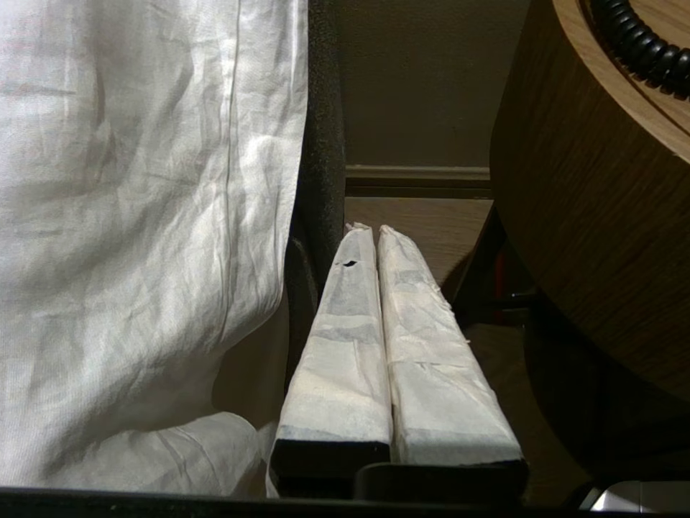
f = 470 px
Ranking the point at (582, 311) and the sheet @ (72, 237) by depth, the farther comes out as the point at (582, 311).
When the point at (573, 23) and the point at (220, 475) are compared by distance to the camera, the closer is the point at (220, 475).
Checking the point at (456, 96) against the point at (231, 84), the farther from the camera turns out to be the point at (456, 96).
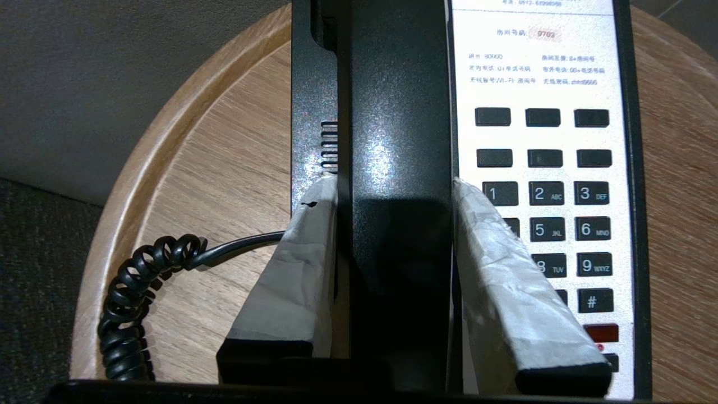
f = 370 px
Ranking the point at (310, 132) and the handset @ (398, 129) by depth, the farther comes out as the point at (310, 132).
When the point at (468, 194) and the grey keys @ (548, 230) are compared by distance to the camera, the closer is the point at (468, 194).
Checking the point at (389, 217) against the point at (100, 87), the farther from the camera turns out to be the point at (100, 87).
